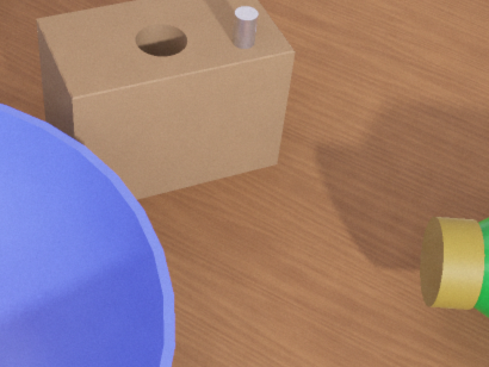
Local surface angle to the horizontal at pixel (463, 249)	22°
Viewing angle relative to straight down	44°
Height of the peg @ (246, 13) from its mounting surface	0.013 metres
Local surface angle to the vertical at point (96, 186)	19°
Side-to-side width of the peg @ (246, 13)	0.008 metres
